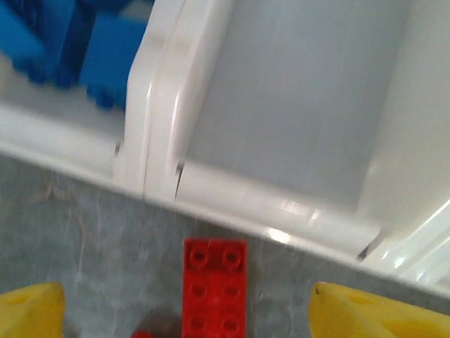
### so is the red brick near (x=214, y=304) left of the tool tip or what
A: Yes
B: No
B

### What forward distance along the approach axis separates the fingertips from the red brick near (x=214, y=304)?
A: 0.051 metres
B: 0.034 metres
A

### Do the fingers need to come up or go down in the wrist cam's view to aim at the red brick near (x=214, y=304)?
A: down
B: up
A

